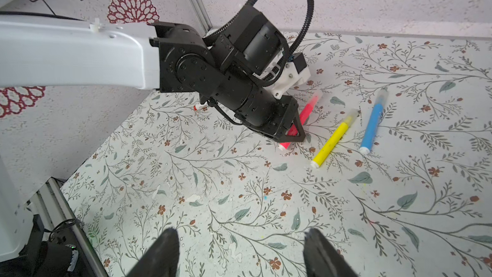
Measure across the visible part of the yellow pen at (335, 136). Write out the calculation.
Actual span ≈ 13.8 cm
Edges: (313, 167), (356, 109)
Apparent span = √((356 − 313)² + (167 − 109)²) = 72 px
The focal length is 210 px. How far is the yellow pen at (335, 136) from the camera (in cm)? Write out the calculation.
Distance = focal length × actual span / apparent span = 210 × 13.8 / 72 = 40.2 cm
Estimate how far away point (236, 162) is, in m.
0.435
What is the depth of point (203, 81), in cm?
25.1
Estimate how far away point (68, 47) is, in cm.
18.8
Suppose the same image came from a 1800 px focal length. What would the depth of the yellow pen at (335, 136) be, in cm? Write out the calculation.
Distance = focal length × actual span / apparent span = 1800 × 13.8 / 72 = 345.0 cm
